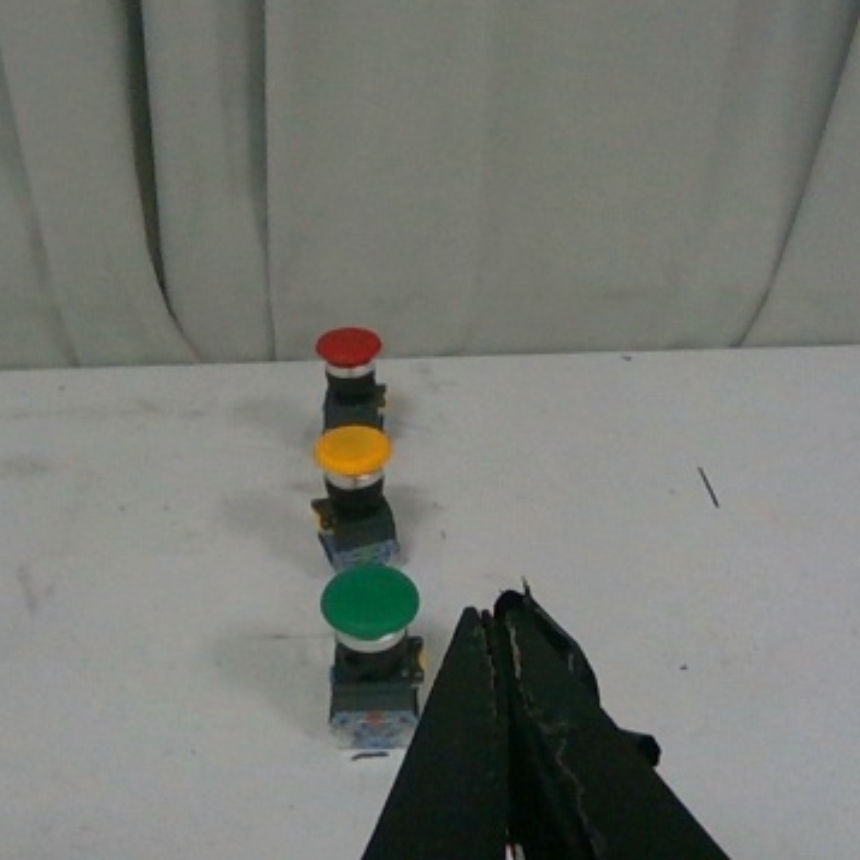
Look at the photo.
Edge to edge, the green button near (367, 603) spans 3.6 cm.
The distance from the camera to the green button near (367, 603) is 36.1 cm.
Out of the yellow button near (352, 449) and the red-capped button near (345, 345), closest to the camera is the yellow button.
